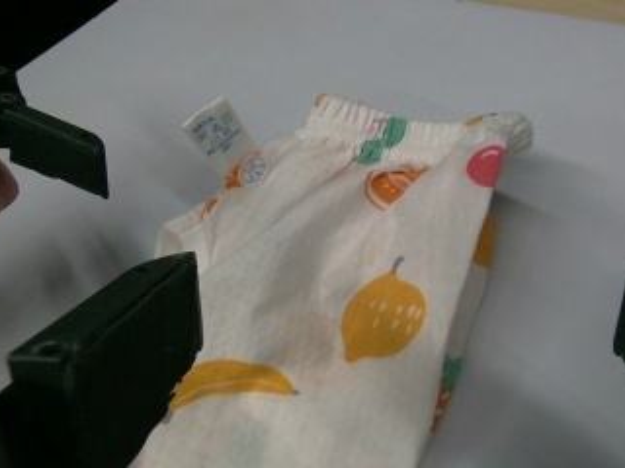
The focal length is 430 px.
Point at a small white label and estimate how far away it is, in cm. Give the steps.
Location: (213, 127)
Endpoints: (201, 109), (239, 161)
Span in pixels = √((239 - 201)² + (161 - 109)²) = 64 px
Real span ≈ 2.7 cm
Depth = focal length · real span / span in pixels = 430 · 2.7 / 64 = 18.1 cm
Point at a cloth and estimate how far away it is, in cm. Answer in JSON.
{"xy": [333, 236], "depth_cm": 15.7}
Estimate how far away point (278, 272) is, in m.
0.15
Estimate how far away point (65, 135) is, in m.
0.16
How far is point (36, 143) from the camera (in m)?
0.16
